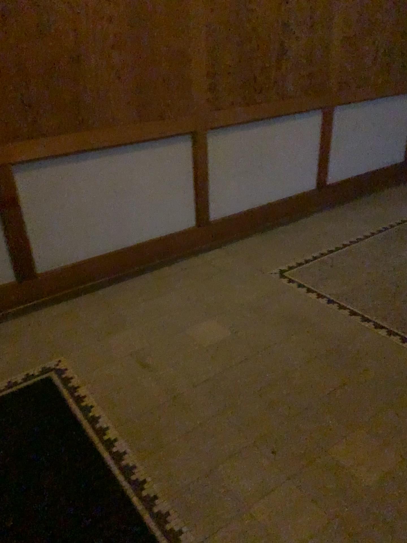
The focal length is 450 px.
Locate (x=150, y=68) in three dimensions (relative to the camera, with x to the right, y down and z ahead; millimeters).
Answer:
(-299, -1136, 2605)

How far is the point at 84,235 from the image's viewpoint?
110 inches

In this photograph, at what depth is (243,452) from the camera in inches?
69.4

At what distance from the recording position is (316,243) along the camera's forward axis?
11.2 feet

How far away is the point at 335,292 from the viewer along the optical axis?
2789 millimetres

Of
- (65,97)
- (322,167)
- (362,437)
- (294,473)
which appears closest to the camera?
(294,473)

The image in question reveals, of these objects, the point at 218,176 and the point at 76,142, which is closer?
the point at 76,142

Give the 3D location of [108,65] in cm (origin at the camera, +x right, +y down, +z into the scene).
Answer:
(-51, -108, 246)

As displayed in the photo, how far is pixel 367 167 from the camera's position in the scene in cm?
424

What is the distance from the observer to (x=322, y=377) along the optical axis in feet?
6.96

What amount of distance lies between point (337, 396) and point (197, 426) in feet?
2.09

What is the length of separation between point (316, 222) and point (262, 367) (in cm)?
190

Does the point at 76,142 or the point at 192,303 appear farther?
the point at 192,303

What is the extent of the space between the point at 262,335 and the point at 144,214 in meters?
1.15

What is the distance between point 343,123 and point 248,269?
1.66m

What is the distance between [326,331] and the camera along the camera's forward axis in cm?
245

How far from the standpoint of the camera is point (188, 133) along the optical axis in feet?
9.64

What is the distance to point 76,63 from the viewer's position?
2359mm

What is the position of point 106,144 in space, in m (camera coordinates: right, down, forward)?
(-0.56, -0.70, 2.63)

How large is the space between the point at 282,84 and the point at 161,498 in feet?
9.05

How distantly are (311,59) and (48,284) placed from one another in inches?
95.5

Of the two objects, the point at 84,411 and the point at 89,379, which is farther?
the point at 89,379

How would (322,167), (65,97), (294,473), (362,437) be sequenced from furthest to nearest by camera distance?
(322,167)
(65,97)
(362,437)
(294,473)
